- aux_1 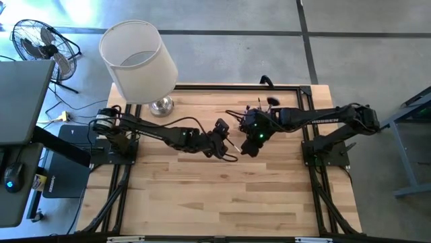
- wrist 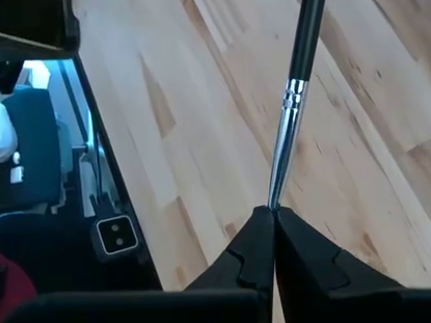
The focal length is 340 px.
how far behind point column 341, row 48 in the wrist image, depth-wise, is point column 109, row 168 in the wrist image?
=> 23.4 centimeters
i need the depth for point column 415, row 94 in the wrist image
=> 21.1 centimeters
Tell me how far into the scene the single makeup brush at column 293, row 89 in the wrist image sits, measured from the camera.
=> 9.8 centimeters
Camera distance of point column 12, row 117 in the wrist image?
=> 163.6 centimeters
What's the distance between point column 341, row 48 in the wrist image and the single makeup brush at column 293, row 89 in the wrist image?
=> 17.6 centimeters
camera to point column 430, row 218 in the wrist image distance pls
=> 21.0 centimeters
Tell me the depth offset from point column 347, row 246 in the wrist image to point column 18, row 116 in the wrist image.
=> 138.1 centimeters
